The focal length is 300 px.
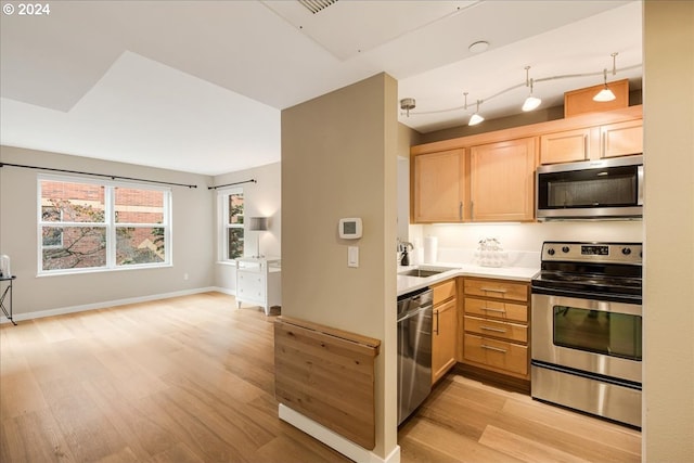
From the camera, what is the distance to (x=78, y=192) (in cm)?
512

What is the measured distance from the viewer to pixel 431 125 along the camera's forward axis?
3.43m

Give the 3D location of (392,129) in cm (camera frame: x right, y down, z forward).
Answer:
(26, -58, 171)

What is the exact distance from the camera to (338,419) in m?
1.83

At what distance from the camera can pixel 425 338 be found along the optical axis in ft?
7.39

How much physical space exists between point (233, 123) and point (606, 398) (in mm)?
4190

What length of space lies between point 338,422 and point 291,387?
17.1 inches

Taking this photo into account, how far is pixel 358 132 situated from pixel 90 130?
377cm

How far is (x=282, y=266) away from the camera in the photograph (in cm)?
224

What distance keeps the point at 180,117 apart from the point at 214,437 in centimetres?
304

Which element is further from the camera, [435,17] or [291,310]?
[291,310]

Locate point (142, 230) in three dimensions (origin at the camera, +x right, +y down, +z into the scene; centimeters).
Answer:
(-401, -2, 586)

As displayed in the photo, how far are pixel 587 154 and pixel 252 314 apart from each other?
15.5 feet

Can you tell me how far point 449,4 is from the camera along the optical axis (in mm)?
1152

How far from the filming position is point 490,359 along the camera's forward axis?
2633 millimetres

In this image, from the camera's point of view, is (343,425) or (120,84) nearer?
(343,425)

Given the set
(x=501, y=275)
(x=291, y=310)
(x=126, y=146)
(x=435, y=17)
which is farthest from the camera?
(x=126, y=146)

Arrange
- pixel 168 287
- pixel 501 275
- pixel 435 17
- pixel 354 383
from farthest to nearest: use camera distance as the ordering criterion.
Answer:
pixel 168 287, pixel 501 275, pixel 354 383, pixel 435 17

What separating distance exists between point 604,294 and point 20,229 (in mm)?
7165

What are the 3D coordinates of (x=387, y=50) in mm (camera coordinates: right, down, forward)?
(199, -885, 1462)

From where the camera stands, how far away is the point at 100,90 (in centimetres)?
257

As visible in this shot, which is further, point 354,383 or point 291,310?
point 291,310

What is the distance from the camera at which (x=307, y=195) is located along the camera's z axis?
2.07m
